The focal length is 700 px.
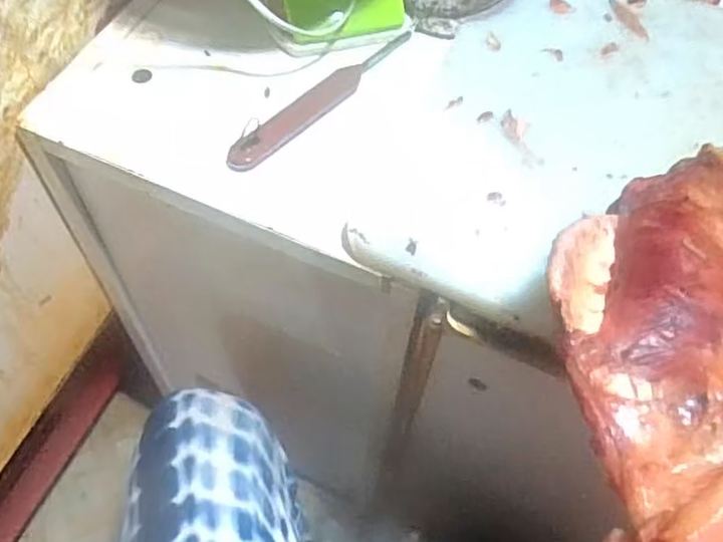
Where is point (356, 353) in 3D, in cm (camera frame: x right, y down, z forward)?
(-0.3, 6.3, 53.6)

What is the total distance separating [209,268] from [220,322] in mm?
105

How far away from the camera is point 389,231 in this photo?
419mm

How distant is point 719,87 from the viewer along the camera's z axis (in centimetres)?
50.1

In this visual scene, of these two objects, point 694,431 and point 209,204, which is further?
point 209,204

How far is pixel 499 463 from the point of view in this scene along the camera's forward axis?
0.644 metres

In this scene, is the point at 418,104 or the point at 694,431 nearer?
the point at 694,431

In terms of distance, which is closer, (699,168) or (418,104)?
(699,168)

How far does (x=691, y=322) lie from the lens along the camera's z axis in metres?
0.274

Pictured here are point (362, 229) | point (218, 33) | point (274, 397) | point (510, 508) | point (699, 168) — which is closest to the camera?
point (699, 168)

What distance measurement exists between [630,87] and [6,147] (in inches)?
17.52

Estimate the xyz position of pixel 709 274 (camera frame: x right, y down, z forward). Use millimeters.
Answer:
(142, 1, 287)

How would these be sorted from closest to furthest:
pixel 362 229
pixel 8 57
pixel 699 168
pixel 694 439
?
pixel 694 439, pixel 699 168, pixel 362 229, pixel 8 57

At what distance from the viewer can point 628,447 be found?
0.865ft

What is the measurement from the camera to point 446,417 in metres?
0.645

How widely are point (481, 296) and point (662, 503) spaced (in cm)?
17.2

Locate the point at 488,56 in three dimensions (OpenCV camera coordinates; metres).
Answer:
(0.091, -0.154, 0.505)

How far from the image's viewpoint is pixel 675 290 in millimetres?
278

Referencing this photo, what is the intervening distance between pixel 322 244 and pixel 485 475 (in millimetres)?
324

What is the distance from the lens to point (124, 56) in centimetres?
52.6

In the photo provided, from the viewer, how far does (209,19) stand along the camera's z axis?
0.548 metres

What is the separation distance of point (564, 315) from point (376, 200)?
7.54 inches

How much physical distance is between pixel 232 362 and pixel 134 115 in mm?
313
